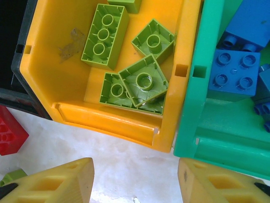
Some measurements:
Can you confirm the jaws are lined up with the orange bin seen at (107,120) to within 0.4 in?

no

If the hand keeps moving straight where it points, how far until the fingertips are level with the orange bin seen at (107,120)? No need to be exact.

5 cm

